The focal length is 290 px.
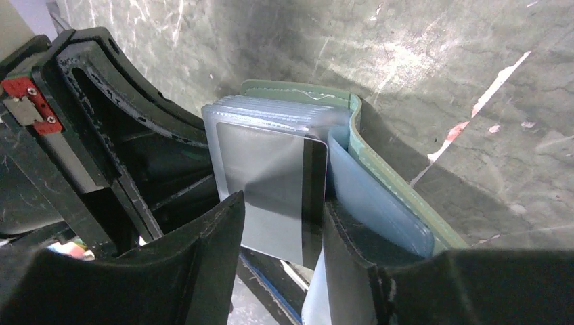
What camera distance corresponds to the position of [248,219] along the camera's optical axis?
160mm

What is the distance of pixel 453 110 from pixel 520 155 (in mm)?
26

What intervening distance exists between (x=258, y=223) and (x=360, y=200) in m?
0.066

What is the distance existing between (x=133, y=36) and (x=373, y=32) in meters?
0.253

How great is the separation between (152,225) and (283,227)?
6.7 centimetres

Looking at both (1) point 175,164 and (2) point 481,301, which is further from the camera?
(1) point 175,164

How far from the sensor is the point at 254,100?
0.466 feet

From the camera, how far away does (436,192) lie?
126 millimetres

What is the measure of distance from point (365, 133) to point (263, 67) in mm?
71

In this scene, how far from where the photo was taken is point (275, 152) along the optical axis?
13.1cm

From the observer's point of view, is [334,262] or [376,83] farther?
[376,83]

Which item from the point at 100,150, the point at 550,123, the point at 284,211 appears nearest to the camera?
the point at 550,123

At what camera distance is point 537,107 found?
89 millimetres

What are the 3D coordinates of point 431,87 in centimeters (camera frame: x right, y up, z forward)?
(5.1, 2.7, 10.8)

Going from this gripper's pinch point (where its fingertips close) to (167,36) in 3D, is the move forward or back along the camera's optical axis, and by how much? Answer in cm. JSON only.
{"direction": "forward", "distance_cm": 8.0}

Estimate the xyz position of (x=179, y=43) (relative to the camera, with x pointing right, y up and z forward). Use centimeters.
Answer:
(-8.6, 8.9, 22.1)

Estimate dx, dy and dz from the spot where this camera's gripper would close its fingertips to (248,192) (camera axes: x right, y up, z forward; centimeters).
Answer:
(-1.7, 0.3, 0.1)

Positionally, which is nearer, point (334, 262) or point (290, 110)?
point (334, 262)

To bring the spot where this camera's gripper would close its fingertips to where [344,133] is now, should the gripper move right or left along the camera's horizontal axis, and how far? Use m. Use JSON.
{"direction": "right", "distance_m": 0.027}

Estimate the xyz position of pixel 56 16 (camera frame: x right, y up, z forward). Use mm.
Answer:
(-347, 213, 428)

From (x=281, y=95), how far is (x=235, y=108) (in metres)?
0.032

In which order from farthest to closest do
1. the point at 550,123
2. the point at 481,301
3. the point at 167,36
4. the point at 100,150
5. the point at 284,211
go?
the point at 167,36
the point at 284,211
the point at 100,150
the point at 550,123
the point at 481,301

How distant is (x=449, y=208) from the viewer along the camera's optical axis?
12.4 centimetres

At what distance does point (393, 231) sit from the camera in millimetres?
104

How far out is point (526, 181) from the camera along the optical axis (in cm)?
10.0

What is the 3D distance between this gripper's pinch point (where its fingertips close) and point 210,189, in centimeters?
4.6

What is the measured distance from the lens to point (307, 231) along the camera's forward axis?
14.7 centimetres
